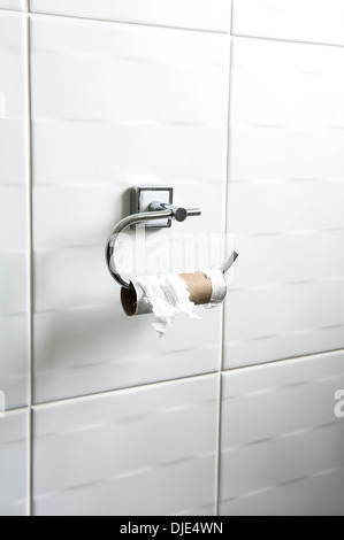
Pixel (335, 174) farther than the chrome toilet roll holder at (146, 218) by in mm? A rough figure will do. Depth-wise, pixel (335, 174) exceeds the chrome toilet roll holder at (146, 218) by 163 millimetres.
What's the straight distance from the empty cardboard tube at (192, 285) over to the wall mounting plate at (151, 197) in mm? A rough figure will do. A string stretched from the empty cardboard tube at (192, 285) to the wall mounting plate at (151, 197) would measure 109 millimetres.
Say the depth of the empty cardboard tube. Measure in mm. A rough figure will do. The distance from the camera to the empty cardboard tube is 998 millimetres.
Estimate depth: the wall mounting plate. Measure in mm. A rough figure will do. In camera coordinates, the wall mounting plate has a depth of 1036 millimetres.
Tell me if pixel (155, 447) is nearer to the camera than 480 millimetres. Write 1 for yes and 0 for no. 0
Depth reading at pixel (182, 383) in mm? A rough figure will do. The distance from the camera to pixel (182, 383) comes out to 1110 millimetres.
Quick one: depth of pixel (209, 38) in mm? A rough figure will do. The distance from the camera to pixel (209, 38) comes out to 1046 millimetres.
